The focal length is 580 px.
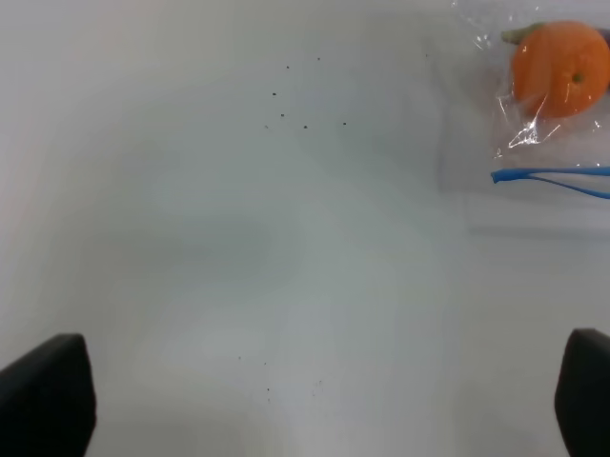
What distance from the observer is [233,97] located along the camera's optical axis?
524 millimetres

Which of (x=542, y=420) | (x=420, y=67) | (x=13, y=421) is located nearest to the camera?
(x=13, y=421)

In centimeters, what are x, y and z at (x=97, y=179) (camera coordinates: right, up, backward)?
(-17.6, 4.4, -48.2)

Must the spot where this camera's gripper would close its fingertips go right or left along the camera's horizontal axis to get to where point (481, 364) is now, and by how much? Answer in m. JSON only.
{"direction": "right", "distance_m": 0.117}

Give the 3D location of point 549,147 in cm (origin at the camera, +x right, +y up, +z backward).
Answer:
(20.7, 7.4, -50.5)

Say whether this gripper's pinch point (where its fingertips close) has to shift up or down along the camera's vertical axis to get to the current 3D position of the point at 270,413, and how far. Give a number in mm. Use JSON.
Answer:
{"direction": "down", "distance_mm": 92}

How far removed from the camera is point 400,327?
0.42 m

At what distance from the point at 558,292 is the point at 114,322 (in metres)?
0.33

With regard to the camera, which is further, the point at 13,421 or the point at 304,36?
the point at 304,36

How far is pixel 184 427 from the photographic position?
0.38 meters

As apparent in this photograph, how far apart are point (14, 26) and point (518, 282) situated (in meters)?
0.52

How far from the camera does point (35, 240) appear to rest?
458mm

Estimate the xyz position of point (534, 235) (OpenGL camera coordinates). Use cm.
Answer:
(18.0, -0.3, -46.7)

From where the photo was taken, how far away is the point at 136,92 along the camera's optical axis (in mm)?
524

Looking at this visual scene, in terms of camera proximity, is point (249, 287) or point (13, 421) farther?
point (249, 287)

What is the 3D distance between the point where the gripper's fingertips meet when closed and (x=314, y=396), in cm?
28.5

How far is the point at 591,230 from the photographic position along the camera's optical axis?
47.0 cm

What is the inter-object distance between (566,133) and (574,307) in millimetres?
161

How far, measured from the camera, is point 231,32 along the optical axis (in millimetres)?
563

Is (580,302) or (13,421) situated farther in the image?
(580,302)

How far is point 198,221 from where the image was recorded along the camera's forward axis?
466 millimetres

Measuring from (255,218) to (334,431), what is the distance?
17.7 centimetres

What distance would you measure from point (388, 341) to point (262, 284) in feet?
0.34

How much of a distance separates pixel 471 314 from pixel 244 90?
279 mm

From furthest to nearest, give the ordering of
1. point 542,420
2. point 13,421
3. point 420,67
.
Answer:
point 420,67, point 542,420, point 13,421

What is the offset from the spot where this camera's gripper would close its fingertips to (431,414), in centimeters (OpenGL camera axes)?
(7.7, -9.2, -26.5)

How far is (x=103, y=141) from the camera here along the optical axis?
499 millimetres
